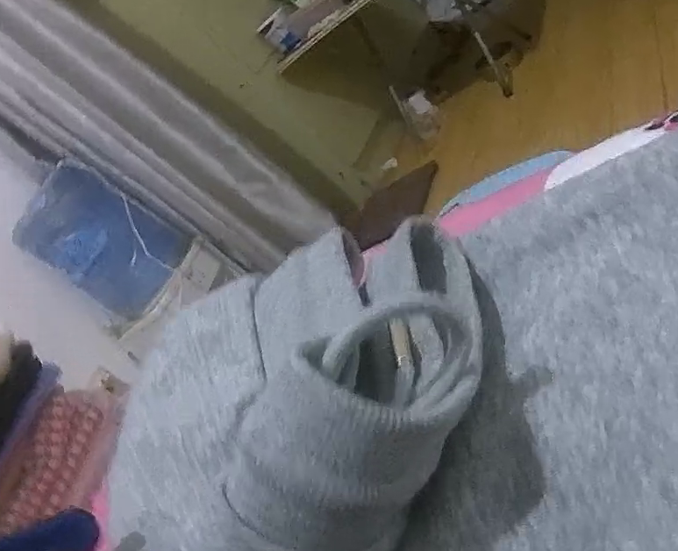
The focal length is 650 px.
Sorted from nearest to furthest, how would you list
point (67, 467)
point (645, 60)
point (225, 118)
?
1. point (67, 467)
2. point (645, 60)
3. point (225, 118)

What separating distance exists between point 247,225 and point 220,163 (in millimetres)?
163

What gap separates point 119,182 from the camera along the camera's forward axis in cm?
147.8

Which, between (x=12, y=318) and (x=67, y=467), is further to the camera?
(x=12, y=318)

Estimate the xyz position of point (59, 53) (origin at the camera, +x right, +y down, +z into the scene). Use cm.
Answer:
(-61.7, -51.4, 132.5)

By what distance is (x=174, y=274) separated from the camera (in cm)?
151.4

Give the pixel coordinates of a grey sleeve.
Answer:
(359, 417)

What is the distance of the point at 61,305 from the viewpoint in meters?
1.49

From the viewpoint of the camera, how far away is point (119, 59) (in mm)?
1368

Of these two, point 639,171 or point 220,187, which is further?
point 220,187

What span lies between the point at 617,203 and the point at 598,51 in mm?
1536

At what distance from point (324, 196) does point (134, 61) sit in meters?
0.64

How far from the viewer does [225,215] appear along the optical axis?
1530 mm

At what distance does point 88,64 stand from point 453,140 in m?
0.96

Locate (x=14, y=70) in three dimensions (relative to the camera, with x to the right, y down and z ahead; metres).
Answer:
(-0.731, -0.493, 1.329)

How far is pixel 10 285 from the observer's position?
1.42 meters

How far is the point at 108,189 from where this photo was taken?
57.46 inches

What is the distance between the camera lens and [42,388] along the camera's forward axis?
48.0 centimetres
